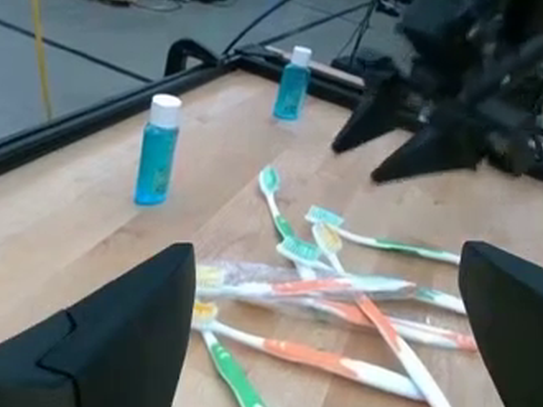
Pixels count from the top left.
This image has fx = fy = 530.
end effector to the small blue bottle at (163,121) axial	12.0 in
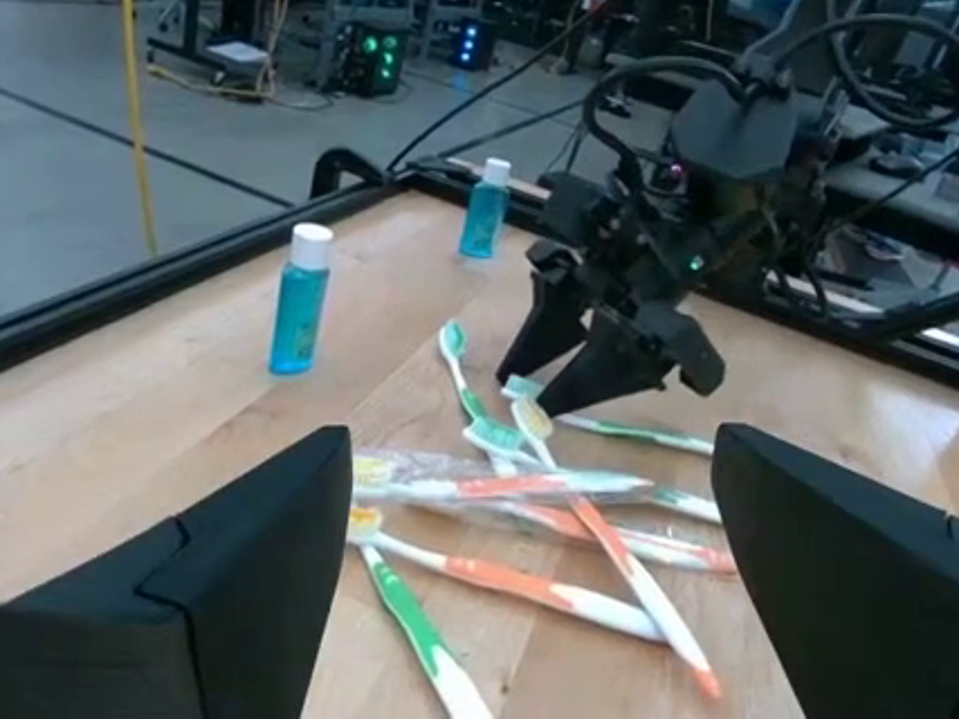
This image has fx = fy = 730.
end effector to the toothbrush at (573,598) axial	6.7 in
